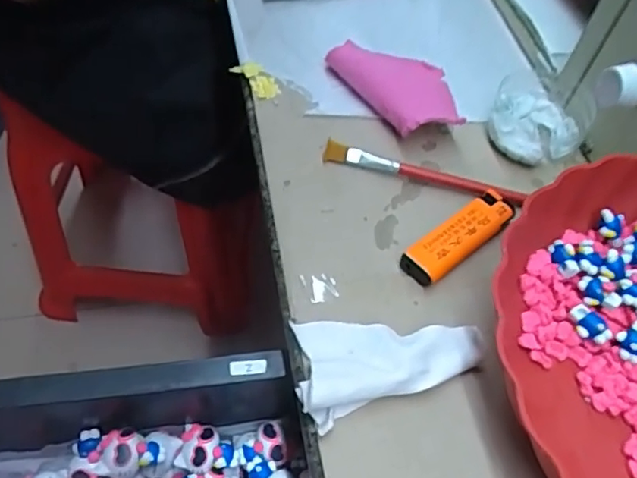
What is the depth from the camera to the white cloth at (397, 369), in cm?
29.1
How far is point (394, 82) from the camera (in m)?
0.396
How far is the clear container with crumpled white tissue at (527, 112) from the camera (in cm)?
39.5
